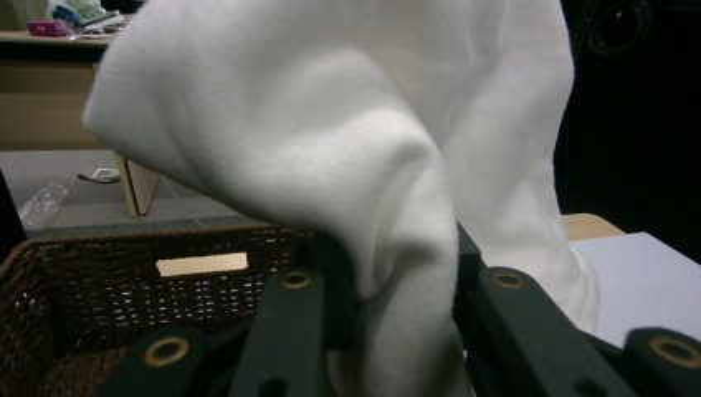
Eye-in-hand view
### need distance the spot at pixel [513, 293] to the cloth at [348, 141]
4.4 centimeters

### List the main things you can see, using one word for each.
Cloth, gripper, basket, desk, paper, plastic, cable

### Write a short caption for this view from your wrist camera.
Gripper holding white cloth near a wicker basket

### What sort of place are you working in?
An indoor room, likely an office or lab

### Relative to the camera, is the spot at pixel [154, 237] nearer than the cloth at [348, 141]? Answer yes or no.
no

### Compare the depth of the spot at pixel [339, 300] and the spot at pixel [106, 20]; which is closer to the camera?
the spot at pixel [339, 300]

